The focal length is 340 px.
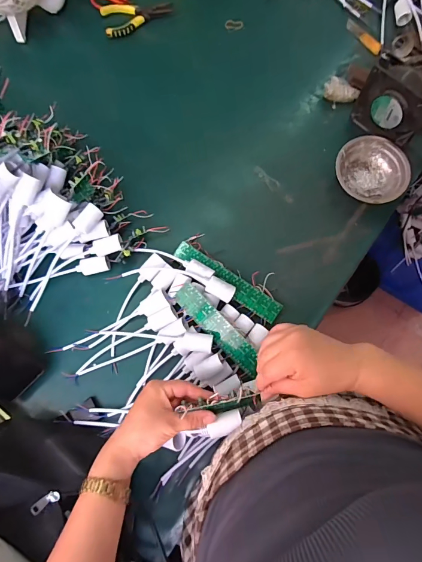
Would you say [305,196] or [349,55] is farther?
[349,55]

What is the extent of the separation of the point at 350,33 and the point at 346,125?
9.12 inches

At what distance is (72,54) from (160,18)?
0.676 feet

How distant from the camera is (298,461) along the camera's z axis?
11.21 inches

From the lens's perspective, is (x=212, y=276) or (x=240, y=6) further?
(x=240, y=6)

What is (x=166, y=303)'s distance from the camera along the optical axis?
54.4 cm

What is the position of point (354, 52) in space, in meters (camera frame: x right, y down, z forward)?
(0.303, -0.482, 0.719)

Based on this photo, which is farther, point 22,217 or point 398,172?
point 398,172

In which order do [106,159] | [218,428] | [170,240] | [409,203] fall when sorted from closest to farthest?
[218,428]
[170,240]
[106,159]
[409,203]

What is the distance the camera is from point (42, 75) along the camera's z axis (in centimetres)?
74.0

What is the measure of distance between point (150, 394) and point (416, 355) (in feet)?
4.095

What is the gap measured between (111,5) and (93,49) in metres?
0.099

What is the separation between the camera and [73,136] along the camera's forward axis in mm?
649

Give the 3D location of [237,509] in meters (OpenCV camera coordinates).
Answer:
(0.023, 0.194, 0.281)

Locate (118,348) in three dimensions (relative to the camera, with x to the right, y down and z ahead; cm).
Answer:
(-15.0, 11.0, 55.4)

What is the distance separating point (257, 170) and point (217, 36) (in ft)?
1.128

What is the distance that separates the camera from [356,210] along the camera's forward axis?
24.21 inches

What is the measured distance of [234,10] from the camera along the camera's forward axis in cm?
73.5

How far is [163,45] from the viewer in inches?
29.61

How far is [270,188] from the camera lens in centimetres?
63.6

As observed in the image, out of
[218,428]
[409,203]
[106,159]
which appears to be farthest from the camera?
[409,203]

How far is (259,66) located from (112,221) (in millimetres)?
498

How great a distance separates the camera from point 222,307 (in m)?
0.549
